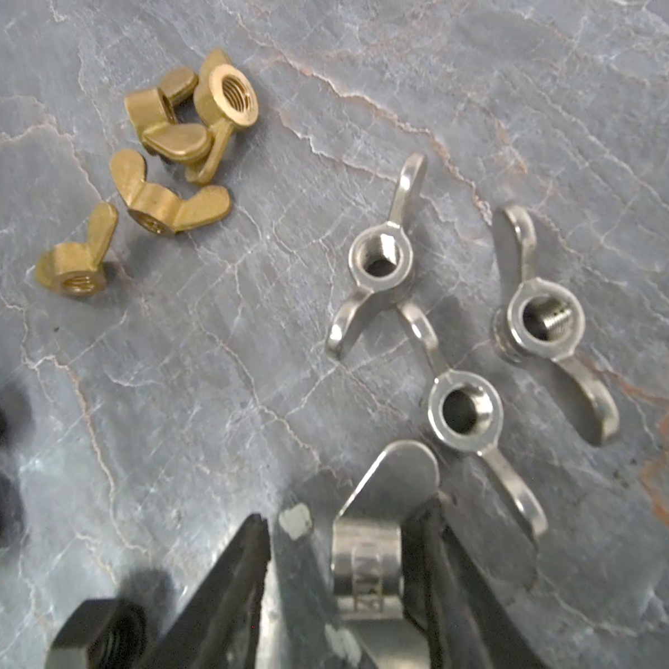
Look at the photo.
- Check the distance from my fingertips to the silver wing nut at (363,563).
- 15 mm
